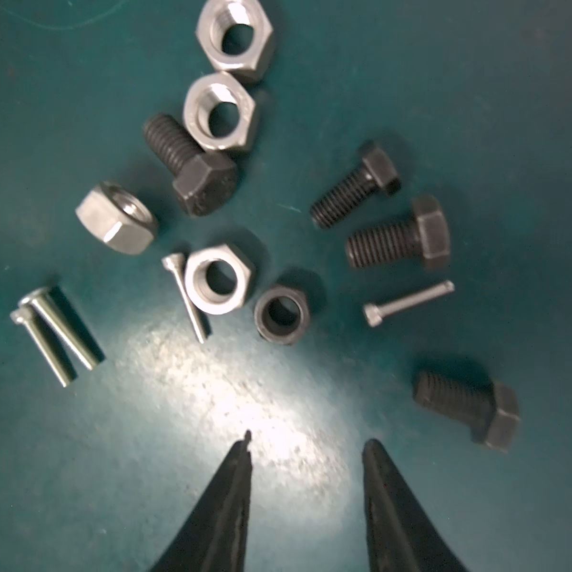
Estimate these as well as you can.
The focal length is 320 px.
Any idea how wide the silver nut at (215, 90) is? Tell me briefly. -> The silver nut at (215, 90) has a width of 26mm.
How far away does the black hex bolt at (374, 177) sit from the point where this was shot? Tell me briefly. -> Measured from the camera, the black hex bolt at (374, 177) is 109mm away.
